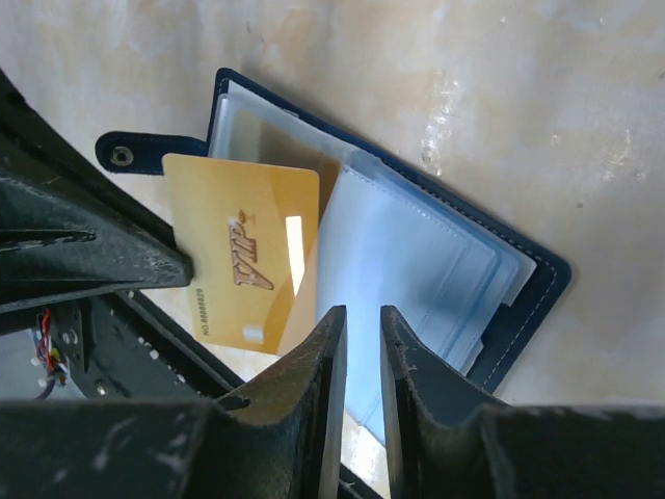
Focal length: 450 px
Q1. What's the 3D distance the point at [6, 133] to the point at [502, 108]? Reply in plain English.
A1. Straight-line distance, the point at [6, 133] to the point at [502, 108]: 6.3 in.

Q2. I'd like to know the distance between the point at [225, 140] and the point at [350, 24]. Reply in plain English.
A2. The point at [225, 140] and the point at [350, 24] sit about 2.7 in from each other.

Q3. So how far is the point at [7, 277] from the point at [231, 284]? Reply in plain English.
A3. A straight line from the point at [7, 277] to the point at [231, 284] would be 3.1 in long.

Q4. I want to know how far the point at [350, 24] is from the camera. Reply in plain English.
A4. In this image, the depth of the point at [350, 24] is roughly 6.3 in.

